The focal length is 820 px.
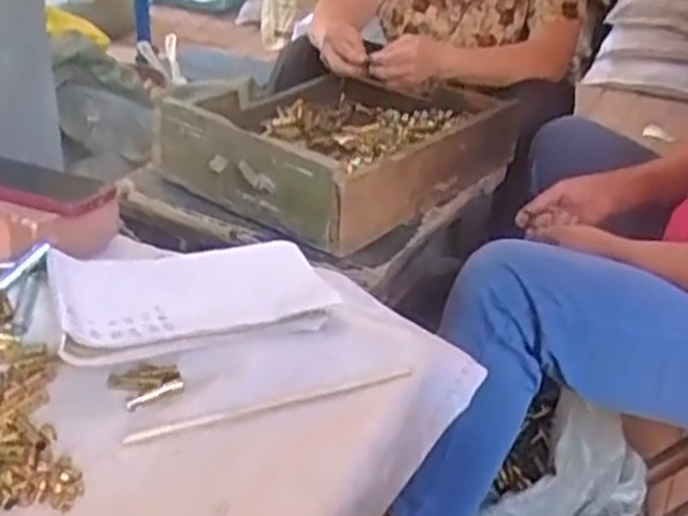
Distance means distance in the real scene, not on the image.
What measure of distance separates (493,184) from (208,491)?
2.947 ft

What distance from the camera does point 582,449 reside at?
109.3cm

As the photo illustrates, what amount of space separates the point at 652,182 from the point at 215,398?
2.443 feet

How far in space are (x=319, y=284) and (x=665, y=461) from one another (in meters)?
0.798

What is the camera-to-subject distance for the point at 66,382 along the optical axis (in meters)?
0.571

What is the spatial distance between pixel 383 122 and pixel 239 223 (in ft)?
1.180

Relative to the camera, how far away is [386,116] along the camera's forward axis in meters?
1.344

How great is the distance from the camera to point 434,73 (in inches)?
50.99

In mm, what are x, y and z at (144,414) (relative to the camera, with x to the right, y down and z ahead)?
(-131, 103, 534)

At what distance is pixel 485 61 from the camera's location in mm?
1390

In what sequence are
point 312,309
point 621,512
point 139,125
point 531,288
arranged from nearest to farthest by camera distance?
point 312,309 → point 531,288 → point 621,512 → point 139,125

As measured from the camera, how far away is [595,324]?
0.864 metres

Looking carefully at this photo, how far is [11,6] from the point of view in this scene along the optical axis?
0.835 metres

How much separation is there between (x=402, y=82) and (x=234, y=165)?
1.283 ft

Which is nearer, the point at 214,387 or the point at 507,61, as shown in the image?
the point at 214,387

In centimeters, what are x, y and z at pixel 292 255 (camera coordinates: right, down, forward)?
(-4.3, -0.2, 67.0)

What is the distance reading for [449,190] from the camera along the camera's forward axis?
1151 mm

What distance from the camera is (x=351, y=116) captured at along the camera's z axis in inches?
54.08

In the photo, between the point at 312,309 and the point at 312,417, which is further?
the point at 312,309

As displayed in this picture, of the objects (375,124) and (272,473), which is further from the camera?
(375,124)

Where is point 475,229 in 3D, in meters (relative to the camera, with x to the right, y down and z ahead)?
(0.207, -0.046, 1.294)

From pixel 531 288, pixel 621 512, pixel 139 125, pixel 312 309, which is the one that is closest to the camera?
pixel 312 309

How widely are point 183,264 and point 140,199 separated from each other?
47.6 centimetres
